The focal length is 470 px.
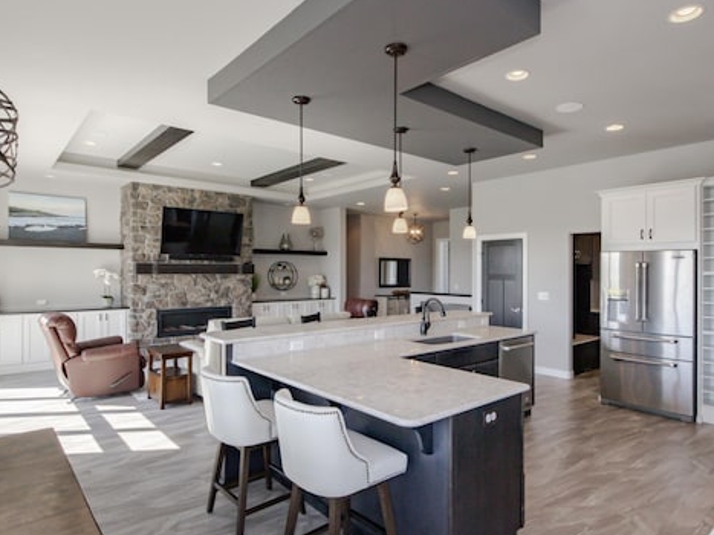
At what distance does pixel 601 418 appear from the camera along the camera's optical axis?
458 centimetres

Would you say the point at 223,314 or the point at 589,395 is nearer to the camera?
the point at 589,395

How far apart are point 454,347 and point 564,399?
7.30ft

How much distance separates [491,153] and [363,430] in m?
3.43

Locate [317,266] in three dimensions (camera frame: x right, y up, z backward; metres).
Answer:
(-0.87, 0.01, -10.67)

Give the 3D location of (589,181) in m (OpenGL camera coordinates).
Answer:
(3.02, 1.12, -5.92)

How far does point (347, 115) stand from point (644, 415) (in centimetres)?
423

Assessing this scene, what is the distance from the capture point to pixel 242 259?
348 inches

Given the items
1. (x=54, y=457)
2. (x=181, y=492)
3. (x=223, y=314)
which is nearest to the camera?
(x=54, y=457)

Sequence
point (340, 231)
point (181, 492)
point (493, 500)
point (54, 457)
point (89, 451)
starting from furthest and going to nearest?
point (340, 231), point (89, 451), point (181, 492), point (493, 500), point (54, 457)

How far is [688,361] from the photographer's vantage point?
14.7 ft

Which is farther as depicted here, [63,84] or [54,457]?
[63,84]

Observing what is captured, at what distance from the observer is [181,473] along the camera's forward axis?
11.5 ft

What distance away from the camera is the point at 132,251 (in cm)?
765

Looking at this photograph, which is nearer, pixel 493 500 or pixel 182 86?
pixel 493 500

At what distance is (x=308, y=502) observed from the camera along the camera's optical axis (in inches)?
120

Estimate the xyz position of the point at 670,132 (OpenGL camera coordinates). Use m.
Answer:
(3.22, 1.39, -4.63)

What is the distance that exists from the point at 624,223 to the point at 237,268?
6363 millimetres

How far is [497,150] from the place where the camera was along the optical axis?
4859 millimetres

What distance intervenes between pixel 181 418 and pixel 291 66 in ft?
11.6

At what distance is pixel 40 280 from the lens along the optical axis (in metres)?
7.57

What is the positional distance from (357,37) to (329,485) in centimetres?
226

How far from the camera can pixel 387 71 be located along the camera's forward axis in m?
3.02
